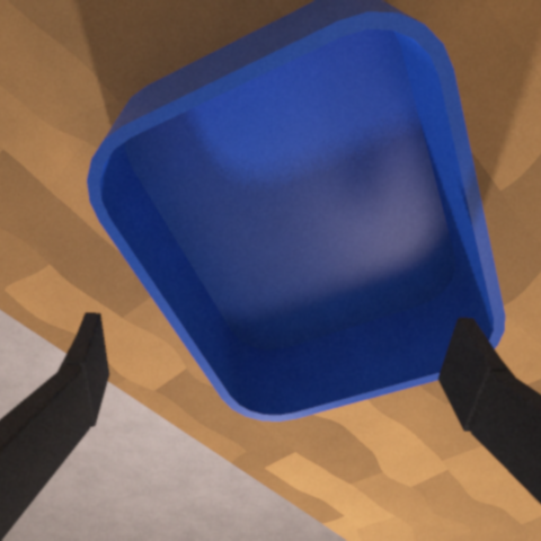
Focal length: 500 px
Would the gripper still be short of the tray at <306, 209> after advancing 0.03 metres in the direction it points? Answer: yes
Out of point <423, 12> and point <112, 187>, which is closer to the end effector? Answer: point <112, 187>
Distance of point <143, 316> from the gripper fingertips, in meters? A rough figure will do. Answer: approx. 0.09 metres
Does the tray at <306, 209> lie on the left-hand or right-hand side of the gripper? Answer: right
